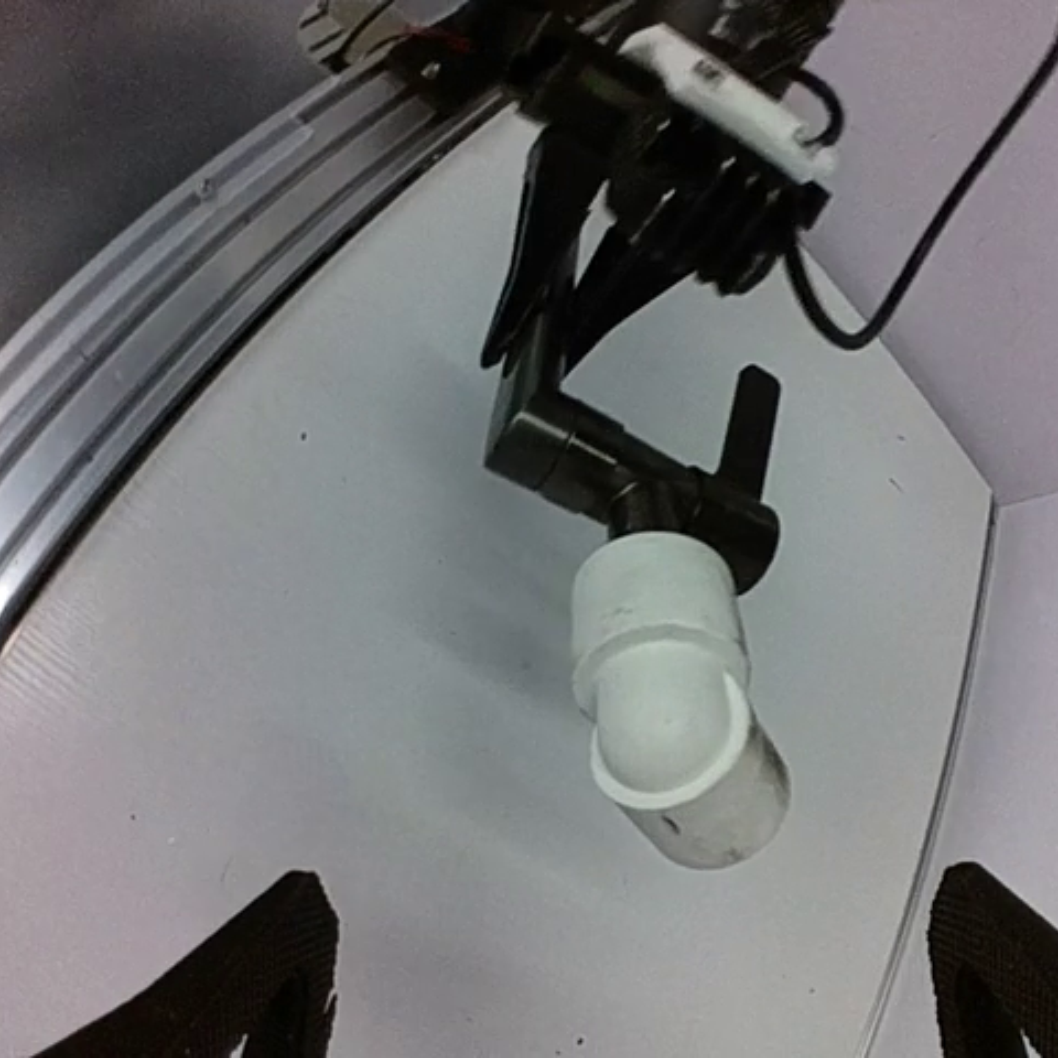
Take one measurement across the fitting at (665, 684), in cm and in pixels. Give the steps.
Actual size ≈ 7.0 cm
Edge pixels: (624, 537), (716, 866)
Size in the image = sqrt((716 - 624)^2 + (866 - 537)^2) = 342 px
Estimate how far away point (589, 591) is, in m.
0.155
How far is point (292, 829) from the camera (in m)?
0.340
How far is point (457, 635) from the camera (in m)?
0.423
